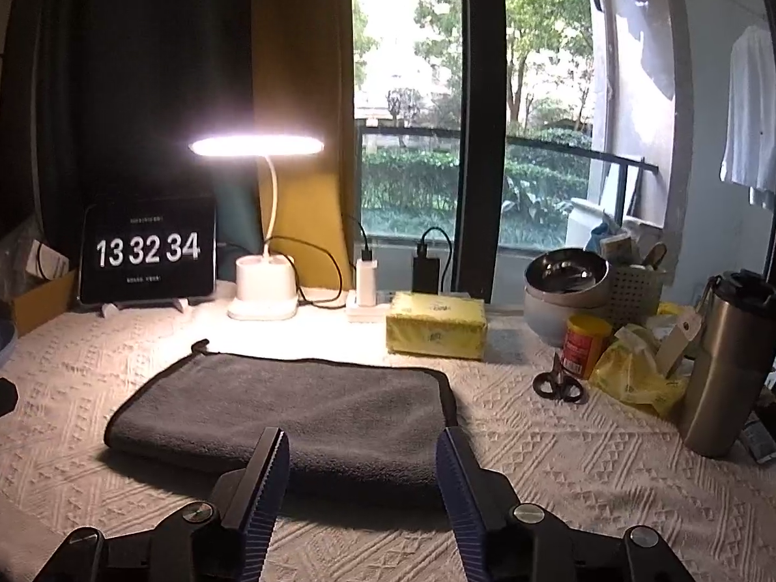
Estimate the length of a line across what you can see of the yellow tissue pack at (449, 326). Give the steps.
True size ~ 11.8 cm
Edge pixels: (385, 320), (486, 330)
Size in pixels = sqrt((486 - 385)**2 + (330 - 320)**2) = 101 px
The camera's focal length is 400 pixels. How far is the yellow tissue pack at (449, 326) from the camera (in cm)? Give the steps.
Depth = focal length * true size / size in pixels = 400 * 11.8 / 101 = 46.7 cm
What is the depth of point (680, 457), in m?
0.275
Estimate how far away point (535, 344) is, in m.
0.507
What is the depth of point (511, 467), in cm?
29.9
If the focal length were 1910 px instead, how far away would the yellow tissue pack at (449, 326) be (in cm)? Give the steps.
Depth = focal length * true size / size in pixels = 1910 * 11.8 / 101 = 223.1 cm
